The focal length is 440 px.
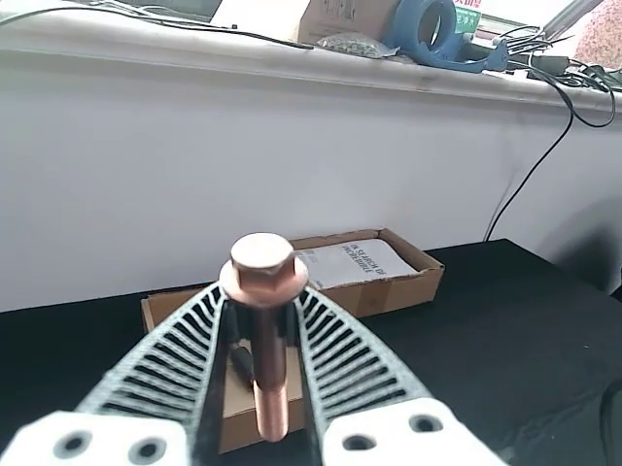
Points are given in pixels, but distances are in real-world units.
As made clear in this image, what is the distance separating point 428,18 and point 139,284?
449 millimetres

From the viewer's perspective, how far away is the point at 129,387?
8.7 cm

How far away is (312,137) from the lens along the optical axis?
50.5 cm

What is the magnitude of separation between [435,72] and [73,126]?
1.240 feet

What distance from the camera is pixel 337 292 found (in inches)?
19.49

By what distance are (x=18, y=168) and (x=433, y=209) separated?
0.535 meters

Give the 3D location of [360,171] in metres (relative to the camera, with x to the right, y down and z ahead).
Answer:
(0.074, -0.072, 0.567)

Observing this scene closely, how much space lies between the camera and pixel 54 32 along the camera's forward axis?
0.308 metres

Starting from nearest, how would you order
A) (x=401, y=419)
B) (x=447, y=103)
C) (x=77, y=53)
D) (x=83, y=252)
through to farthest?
(x=401, y=419) < (x=77, y=53) < (x=83, y=252) < (x=447, y=103)

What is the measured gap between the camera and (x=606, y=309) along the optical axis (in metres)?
0.759

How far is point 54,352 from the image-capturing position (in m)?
0.388

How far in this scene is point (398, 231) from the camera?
66.3cm

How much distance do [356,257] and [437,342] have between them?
14.5 centimetres

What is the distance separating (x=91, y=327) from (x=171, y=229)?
12.3 cm

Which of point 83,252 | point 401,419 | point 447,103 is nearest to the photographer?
point 401,419

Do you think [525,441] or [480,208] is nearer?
[525,441]

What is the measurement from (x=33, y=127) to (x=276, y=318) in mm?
344

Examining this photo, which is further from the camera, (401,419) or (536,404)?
(536,404)

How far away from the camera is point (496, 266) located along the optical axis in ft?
2.678

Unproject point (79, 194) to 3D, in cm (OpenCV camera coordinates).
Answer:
(-20.7, -3.0, 41.2)

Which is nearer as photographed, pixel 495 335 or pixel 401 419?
pixel 401 419

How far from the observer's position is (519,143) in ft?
2.301

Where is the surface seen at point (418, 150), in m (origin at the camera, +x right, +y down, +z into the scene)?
(0.158, -0.104, 0.600)
